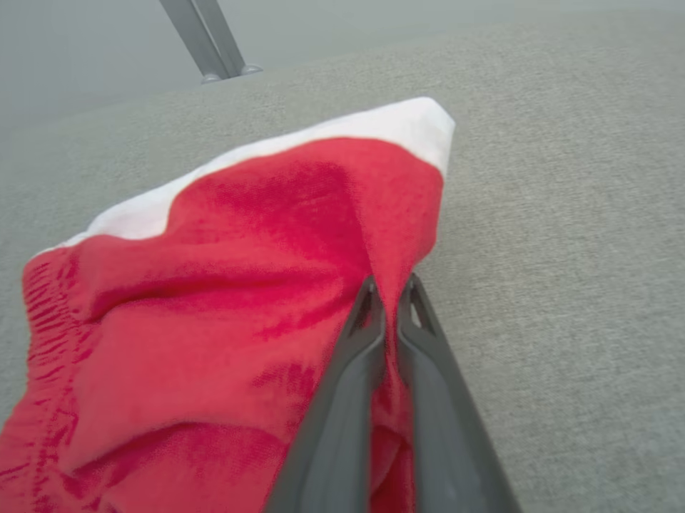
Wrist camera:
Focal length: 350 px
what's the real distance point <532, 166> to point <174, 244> Around 0.175 m.
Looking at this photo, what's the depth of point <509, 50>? Around 0.251 m.
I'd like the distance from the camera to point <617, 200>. Around 0.160 m.
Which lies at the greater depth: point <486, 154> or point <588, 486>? Point <486, 154>.
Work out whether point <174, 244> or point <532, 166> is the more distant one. Point <532, 166>.
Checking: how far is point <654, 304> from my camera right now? Around 0.131 m.
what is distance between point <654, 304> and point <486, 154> Around 0.110 m.
